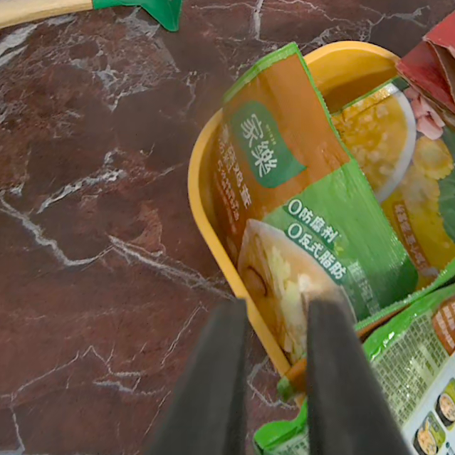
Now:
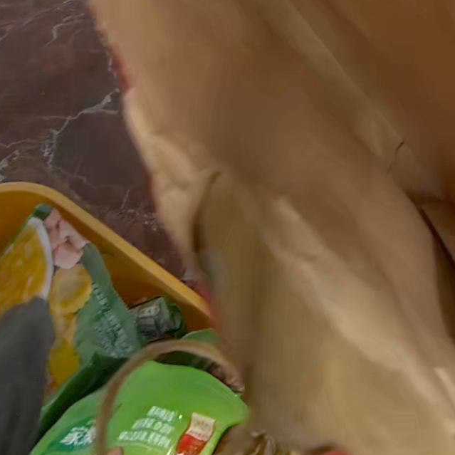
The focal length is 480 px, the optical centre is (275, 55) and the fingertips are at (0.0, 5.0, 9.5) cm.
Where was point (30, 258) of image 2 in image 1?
[382, 118]
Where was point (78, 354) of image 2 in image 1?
[443, 217]
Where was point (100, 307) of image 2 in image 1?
out of view
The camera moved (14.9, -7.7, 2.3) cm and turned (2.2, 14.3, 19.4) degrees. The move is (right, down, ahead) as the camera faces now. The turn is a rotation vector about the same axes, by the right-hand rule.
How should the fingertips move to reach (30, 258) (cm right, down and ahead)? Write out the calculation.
In image 1: (382, 118)
Lens distortion: small
Corrected for the turn = (382, 118) rotated by (-2.2, -14.3, -19.4) degrees = (280, 116)
Parallax in x = 280 − 30 = 250 px
Pixels from centre = 280 − 275 = 5 px
Depth = (focal length × move right − pixels from centre × move ahead) / parallax = (480 × 14.9 − 5 × 2.3) / 250 = (7152 − 11.5) / 250 = 7140.5 / 250 = 28.6 cm
Right of the camera ≈ -14.6 cm
Down from the camera ≈ 11.4 cm
From the fingertips = (right, down, depth) − fingertips = (-14.6, 11.4, 28.6) − (0.0, 5.0, 9.5) = (-14.6, 6.4, 19.1) cm
Is that point where the fingertips would close? no
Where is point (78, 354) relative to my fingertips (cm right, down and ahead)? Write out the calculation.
In image 1: (443, 217)
Lens distortion: small
Corrected for the turn = (443, 217) rotated by (-2.2, -14.3, -19.4) degrees = (364, 184)
Parallax in x = 364 − 78 = 286 px
Pixels from centre = 364 − 275 = 89 px
Depth = (focal length × move right − pixels from centre × move ahead) / parallax = (480 × 14.9 − 89 × 2.3) / 286 = (7152 − 204.7) / 286 = 6947.3 / 286 = 24.3 cm
Right of the camera ≈ -10.0 cm
Down from the camera ≈ 14.2 cm
From the fingertips = (right, down, depth) − fingertips = (-10.0, 14.2, 24.3) − (0.0, 5.0, 9.5) = (-10.0, 9.2, 14.8) cm
Is that point where the fingertips would close? no
